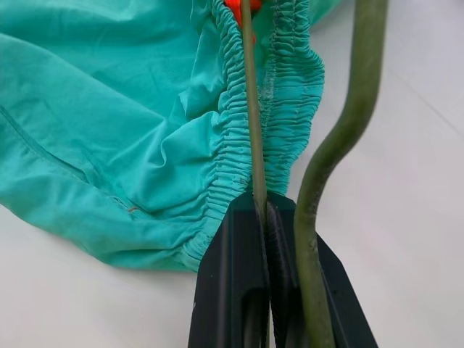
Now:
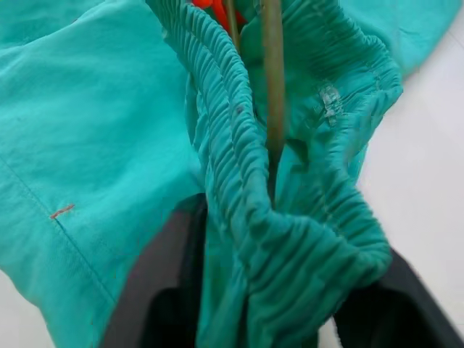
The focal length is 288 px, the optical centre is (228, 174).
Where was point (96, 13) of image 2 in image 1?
out of view
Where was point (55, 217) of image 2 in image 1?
moved
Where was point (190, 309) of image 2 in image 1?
on the gripper
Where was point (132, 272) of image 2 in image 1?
on the gripper
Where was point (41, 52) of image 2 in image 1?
out of view
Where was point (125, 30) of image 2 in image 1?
out of view
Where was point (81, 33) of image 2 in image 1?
out of view
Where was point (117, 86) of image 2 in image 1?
out of view
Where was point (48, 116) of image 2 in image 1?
out of view
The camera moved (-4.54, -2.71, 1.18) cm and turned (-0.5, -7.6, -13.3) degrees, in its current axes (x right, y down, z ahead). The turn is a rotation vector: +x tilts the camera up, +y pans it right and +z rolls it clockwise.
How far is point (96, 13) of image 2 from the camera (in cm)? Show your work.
Match in image 1: out of view, so can't triangulate
Estimated depth ≈ 14.1 cm
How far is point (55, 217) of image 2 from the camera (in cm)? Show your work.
Match in image 1: it moved, so can't triangulate
Estimated depth ≈ 9.9 cm
